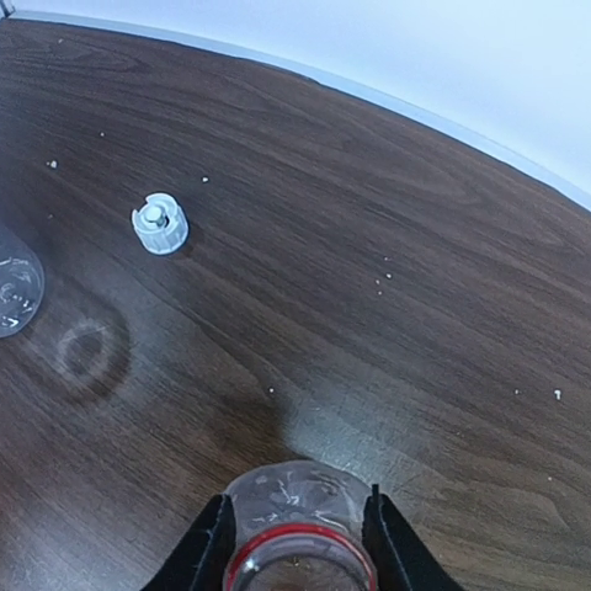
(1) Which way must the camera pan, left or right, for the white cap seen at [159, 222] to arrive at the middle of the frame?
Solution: left
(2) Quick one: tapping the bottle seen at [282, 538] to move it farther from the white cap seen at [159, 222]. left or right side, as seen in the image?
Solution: left
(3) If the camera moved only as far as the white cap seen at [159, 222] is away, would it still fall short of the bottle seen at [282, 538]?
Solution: no
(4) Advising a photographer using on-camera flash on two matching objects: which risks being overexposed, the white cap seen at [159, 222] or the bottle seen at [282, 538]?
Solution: the bottle
